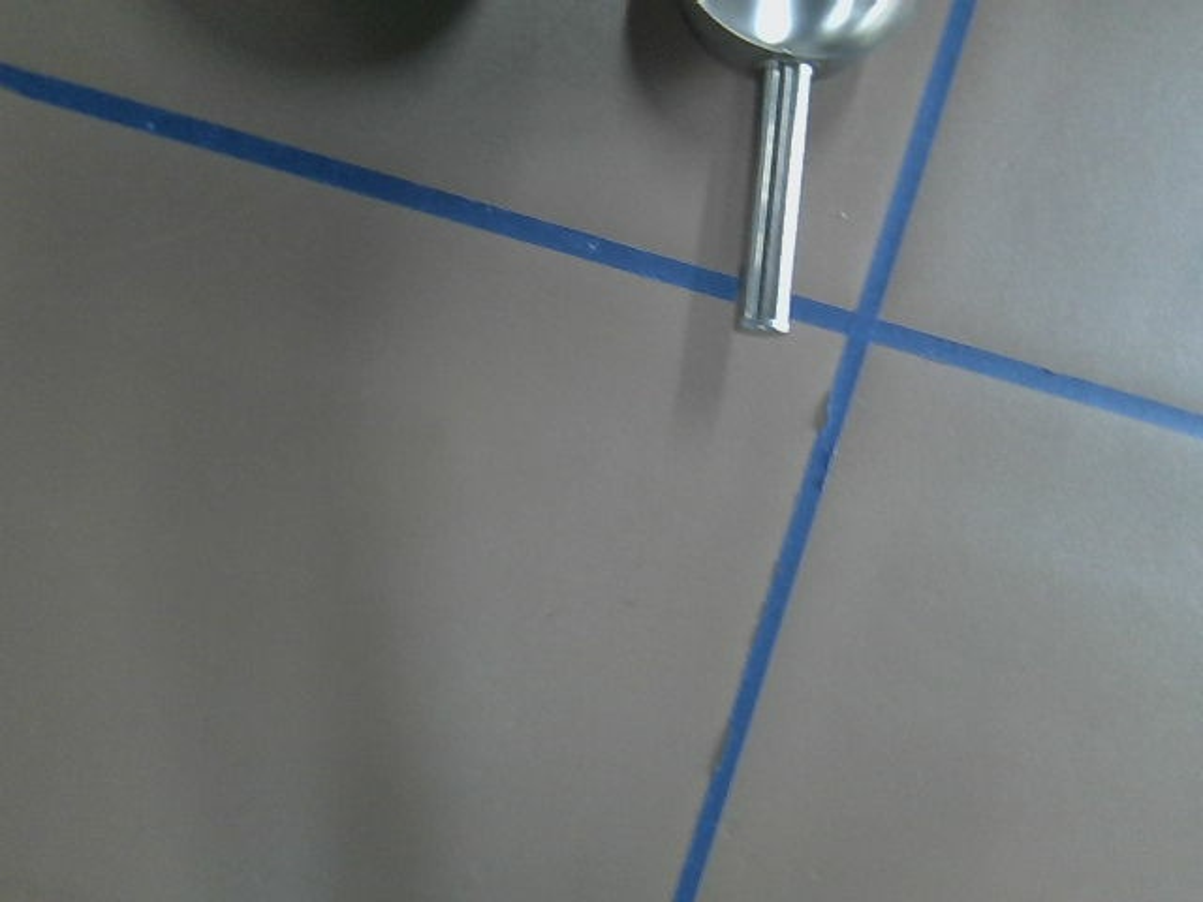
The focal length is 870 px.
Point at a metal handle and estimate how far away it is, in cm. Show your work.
Pixel: (786, 79)
Opposite edges: (763, 332), (788, 60)
Apparent size = √((788 - 763)² + (332 - 60)²) = 273 px
Actual size ≈ 9.6 cm
Depth = focal length × actual size / apparent size = 870 × 9.6 / 273 = 30.6 cm
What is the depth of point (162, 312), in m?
0.328
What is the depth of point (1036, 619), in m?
0.391
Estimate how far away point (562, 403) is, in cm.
35.1
